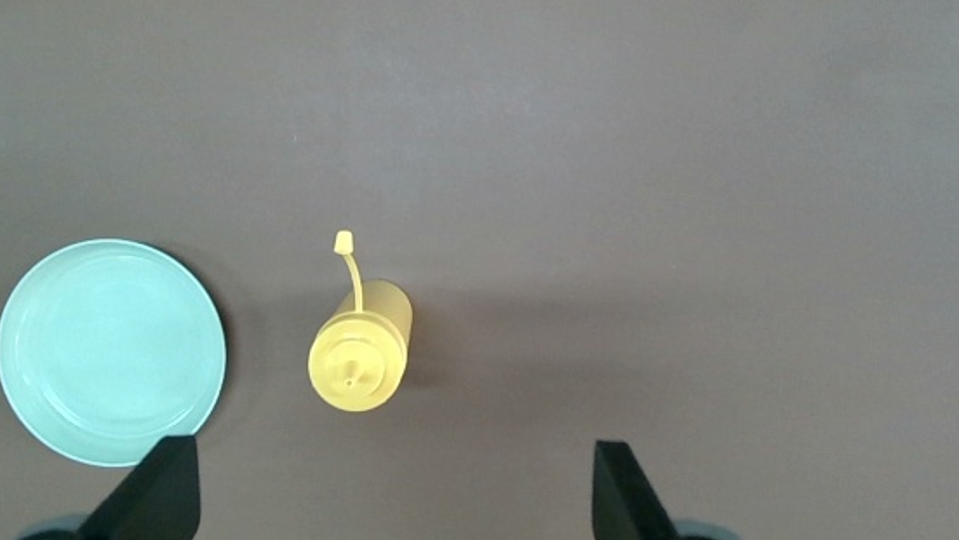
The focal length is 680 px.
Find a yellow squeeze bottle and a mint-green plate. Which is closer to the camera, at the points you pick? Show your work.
Yellow squeeze bottle: at (359, 352), depth ≈ 42.7 cm
Mint-green plate: at (112, 338), depth ≈ 59.3 cm
Depths: 42.7 < 59.3
Closer: yellow squeeze bottle
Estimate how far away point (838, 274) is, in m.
0.595
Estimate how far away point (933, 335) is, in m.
0.597
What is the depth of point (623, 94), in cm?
58.9
